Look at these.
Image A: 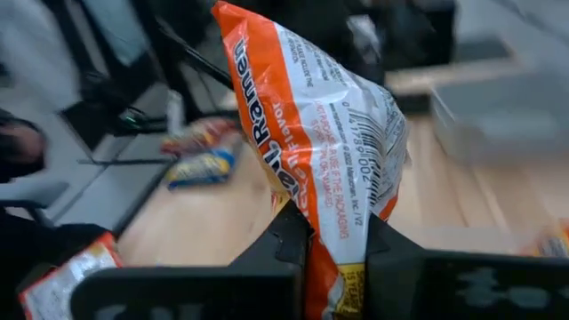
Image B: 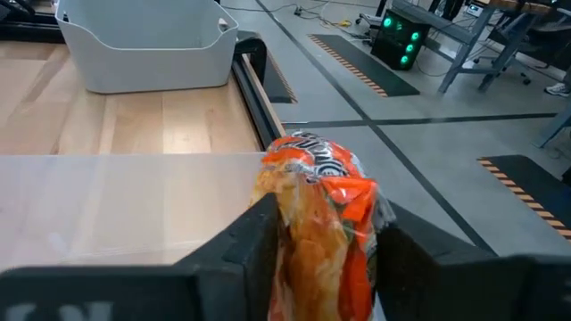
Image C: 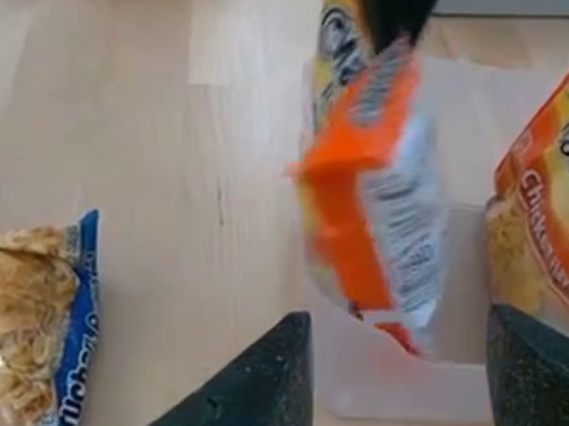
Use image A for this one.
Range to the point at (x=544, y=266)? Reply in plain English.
It's 3.5 cm away.
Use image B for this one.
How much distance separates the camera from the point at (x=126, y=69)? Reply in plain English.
The point at (x=126, y=69) sits about 32.8 cm away.
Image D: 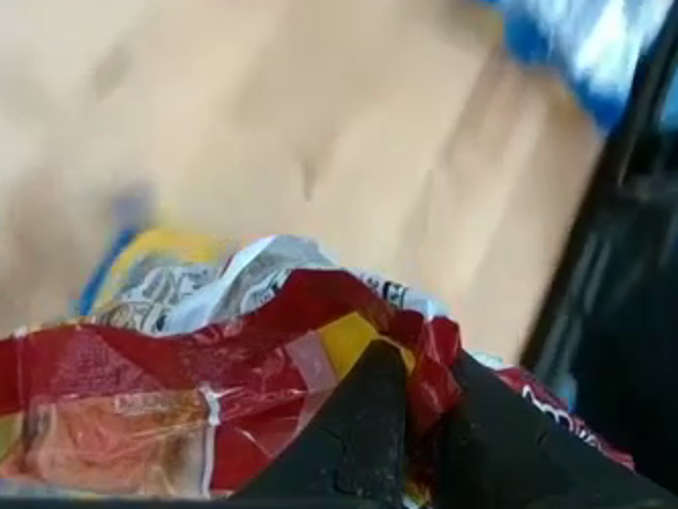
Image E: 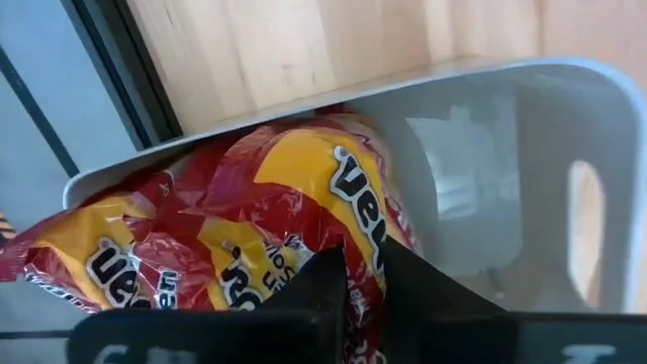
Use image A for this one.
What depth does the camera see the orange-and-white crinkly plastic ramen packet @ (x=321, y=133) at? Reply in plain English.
The orange-and-white crinkly plastic ramen packet @ (x=321, y=133) sits about 8.2 cm away.
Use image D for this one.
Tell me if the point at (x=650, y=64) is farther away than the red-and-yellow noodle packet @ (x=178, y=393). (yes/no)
yes
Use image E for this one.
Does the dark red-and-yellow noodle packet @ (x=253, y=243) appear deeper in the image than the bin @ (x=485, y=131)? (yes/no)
no
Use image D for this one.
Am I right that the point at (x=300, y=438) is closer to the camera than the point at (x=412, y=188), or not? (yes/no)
yes
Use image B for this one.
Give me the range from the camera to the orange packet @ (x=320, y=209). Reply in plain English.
Roughly 8.3 cm from the viewpoint.
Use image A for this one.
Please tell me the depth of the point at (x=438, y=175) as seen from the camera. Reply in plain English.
The depth is 42.5 cm.
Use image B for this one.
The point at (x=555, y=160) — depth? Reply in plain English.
The depth is 212.0 cm.
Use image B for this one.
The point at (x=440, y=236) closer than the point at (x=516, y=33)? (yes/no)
yes
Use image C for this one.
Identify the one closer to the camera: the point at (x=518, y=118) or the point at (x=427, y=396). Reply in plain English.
The point at (x=427, y=396) is closer.
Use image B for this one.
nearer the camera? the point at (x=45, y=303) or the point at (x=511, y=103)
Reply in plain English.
I'd say the point at (x=45, y=303).
